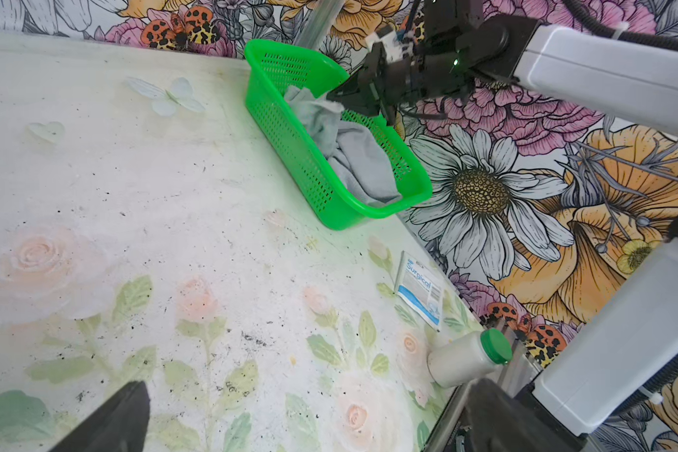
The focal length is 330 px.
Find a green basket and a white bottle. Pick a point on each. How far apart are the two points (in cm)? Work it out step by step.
Green basket: at (284, 65), depth ~ 65.3 cm
White bottle: at (464, 359), depth ~ 44.5 cm
Gap in the image plane ~ 52.5 cm
Depth gap = 65.3 - 44.5 = 20.8 cm
Straight-line distance = sqrt(gap in the image plane**2 + depth gap**2) = sqrt(52.5**2 + 20.8**2) = 56.5 cm
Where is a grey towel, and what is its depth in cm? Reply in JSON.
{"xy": [353, 153], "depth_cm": 62.5}
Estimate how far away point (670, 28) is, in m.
0.45
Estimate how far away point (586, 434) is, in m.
0.33
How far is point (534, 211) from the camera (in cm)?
59.9
